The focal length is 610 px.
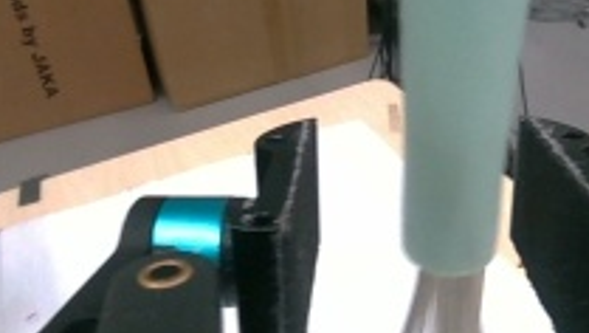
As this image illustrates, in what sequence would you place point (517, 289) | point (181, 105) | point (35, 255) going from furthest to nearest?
point (181, 105) → point (35, 255) → point (517, 289)

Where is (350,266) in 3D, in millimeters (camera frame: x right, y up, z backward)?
(48, -82, -504)

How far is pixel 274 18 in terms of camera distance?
6.580ft

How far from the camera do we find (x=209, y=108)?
2054 millimetres

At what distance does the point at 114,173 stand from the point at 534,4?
217.7 centimetres

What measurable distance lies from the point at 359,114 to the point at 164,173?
0.234 meters

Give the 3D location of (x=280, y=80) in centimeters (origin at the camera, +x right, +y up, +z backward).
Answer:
(-4.3, 30.0, -213.7)

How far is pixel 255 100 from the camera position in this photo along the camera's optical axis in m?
2.089

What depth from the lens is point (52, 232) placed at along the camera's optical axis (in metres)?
0.596

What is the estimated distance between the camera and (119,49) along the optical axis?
77.34 inches

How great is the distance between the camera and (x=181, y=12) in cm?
187.8

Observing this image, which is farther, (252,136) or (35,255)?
(252,136)

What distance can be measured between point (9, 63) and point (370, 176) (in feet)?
5.212

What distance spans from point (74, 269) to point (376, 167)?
0.949 feet

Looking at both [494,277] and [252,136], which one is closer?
[494,277]

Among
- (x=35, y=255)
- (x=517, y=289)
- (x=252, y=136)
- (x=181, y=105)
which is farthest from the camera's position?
(x=181, y=105)

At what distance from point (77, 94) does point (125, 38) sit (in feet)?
0.772

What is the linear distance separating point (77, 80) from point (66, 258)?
4.974ft

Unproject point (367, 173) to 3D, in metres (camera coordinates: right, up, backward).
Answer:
(0.074, -0.007, -0.601)

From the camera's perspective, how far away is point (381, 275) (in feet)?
1.610

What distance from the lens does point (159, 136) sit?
1.938 meters

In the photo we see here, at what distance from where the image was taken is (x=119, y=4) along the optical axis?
1891mm
